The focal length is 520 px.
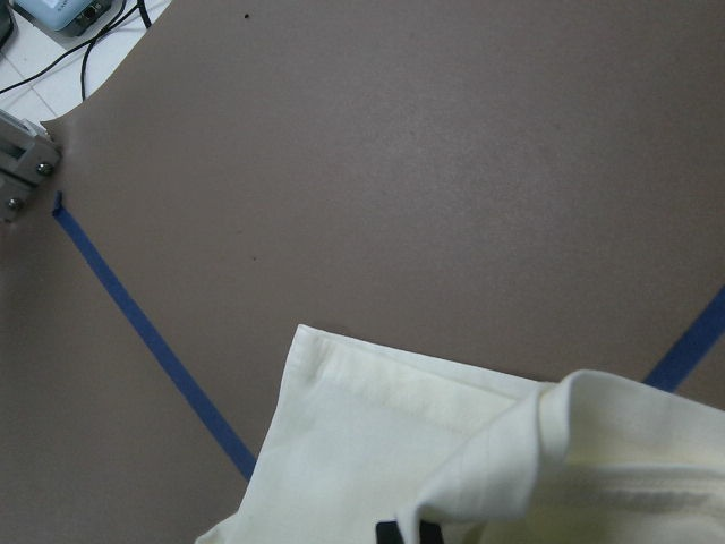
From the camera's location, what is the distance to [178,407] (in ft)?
0.913

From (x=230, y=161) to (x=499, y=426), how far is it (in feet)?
0.738

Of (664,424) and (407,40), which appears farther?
(407,40)

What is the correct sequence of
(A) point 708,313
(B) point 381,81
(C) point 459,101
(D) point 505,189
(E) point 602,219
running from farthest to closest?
(B) point 381,81, (C) point 459,101, (D) point 505,189, (E) point 602,219, (A) point 708,313

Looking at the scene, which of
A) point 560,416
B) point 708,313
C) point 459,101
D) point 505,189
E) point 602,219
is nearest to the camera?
point 560,416

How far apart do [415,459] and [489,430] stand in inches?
2.22

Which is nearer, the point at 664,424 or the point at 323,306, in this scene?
the point at 664,424

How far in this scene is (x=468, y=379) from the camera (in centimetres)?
22.4

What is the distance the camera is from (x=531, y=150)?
0.246 m

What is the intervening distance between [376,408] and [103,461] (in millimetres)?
163

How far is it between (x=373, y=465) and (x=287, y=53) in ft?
0.814

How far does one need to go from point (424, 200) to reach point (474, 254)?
0.039 metres

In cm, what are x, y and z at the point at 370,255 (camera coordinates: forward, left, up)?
(26.2, -0.4, 0.7)

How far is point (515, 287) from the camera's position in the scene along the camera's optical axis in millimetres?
229

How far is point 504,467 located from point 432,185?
142 mm

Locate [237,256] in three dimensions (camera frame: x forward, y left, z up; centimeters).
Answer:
(29.5, 7.1, 0.8)

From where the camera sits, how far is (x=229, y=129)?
0.328m

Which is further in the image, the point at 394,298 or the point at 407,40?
the point at 407,40

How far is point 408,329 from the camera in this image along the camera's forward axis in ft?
0.796

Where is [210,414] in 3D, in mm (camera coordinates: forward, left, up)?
(270, 79, -74)

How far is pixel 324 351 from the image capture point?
0.836 ft

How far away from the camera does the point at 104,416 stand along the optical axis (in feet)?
0.970

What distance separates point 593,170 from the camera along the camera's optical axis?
23.2 centimetres
